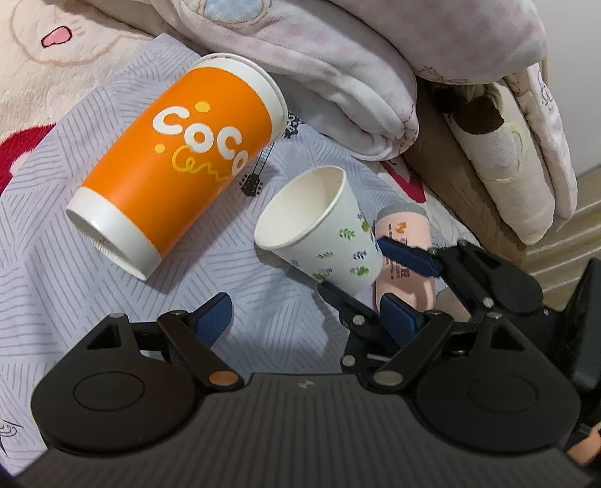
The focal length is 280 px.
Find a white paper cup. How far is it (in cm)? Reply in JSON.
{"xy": [314, 224], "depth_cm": 15.7}
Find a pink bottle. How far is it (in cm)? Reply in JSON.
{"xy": [405, 222], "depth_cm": 26.5}
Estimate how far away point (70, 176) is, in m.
0.132
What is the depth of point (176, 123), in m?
0.123
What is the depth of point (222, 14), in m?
0.196
